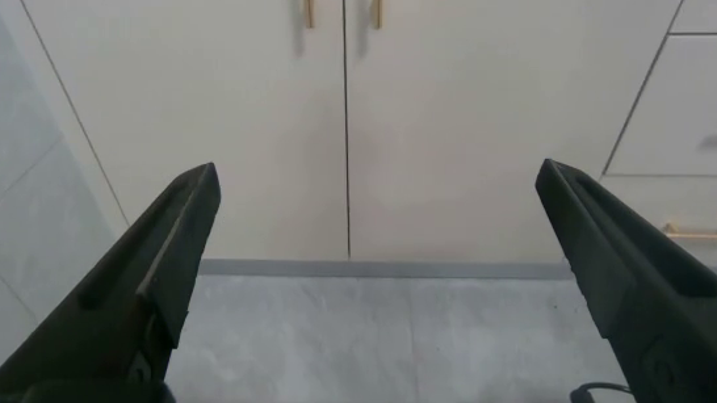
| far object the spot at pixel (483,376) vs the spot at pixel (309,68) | The spot at pixel (483,376) |
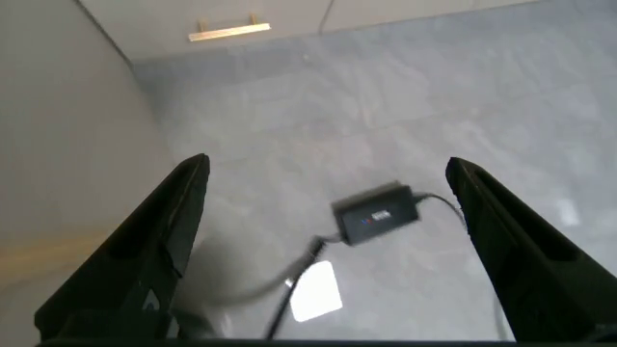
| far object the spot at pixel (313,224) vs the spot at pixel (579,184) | The spot at pixel (579,184) |
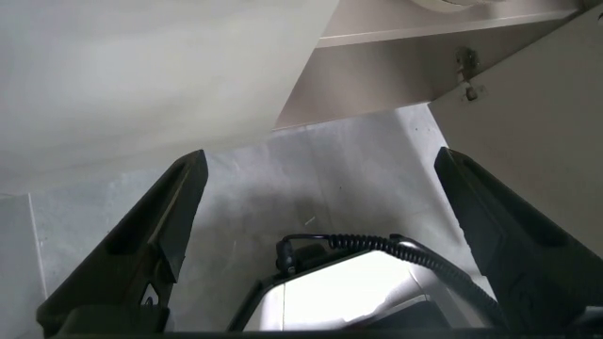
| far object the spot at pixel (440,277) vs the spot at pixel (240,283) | The spot at pixel (240,283) |
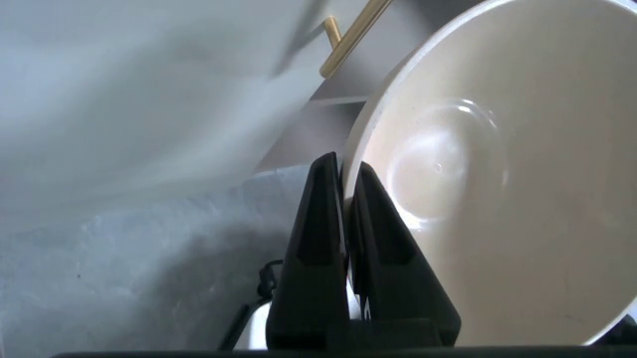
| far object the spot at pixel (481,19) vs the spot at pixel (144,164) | The spot at pixel (144,164) |
